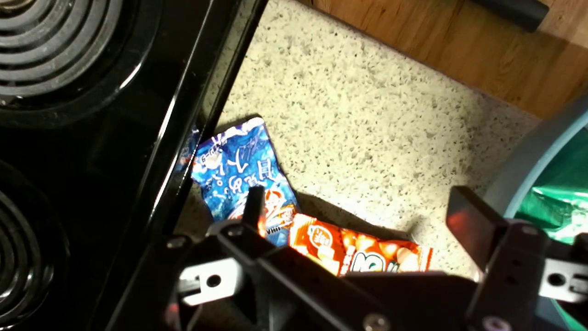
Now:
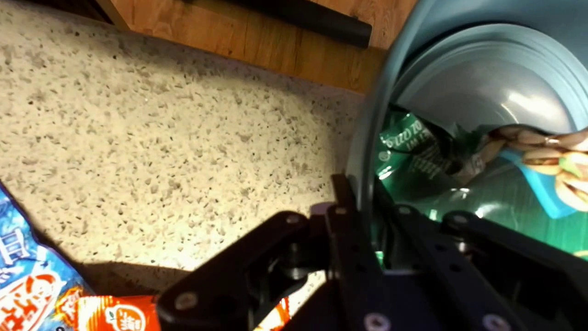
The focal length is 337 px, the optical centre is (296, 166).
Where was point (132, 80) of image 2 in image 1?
[362, 74]
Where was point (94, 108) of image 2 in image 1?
[332, 89]
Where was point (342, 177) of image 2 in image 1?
moved
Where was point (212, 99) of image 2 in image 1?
[415, 99]
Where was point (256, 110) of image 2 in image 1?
[446, 115]
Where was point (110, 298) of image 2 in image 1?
[315, 219]
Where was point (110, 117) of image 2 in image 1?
[340, 98]
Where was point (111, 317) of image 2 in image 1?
[310, 231]
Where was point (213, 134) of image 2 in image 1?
[407, 126]
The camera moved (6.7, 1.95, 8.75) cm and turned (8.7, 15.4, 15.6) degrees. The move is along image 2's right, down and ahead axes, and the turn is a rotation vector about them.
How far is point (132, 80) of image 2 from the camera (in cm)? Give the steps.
In image 1: (362, 74)
Lens distortion: small
Corrected for the turn = (362, 74) rotated by (-8.7, -15.4, -15.6) degrees = (252, 126)
Shift in x = 252 - 132 = 120 px
Pixels from centre = 252 - 296 = -44 px
Depth = (focal length * move right - pixels from centre * move ahead) / shift = (337 * 6.7 - (-44) * 8.75) / 120 = (2257.9 - (-385)) / 120 = 2642.9 / 120 = 22.0 cm
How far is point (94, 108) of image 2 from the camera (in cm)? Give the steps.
In image 1: (332, 89)
Lens distortion: small
Corrected for the turn = (332, 89) rotated by (-8.7, -15.4, -15.6) degrees = (227, 146)
Shift in x = 227 - 94 = 133 px
Pixels from centre = 227 - 296 = -69 px
Depth = (focal length * move right - pixels from centre * move ahead) / shift = (337 * 6.7 - (-69) * 8.75) / 133 = (2257.9 - (-603.75)) / 133 = 2861.65 / 133 = 21.5 cm
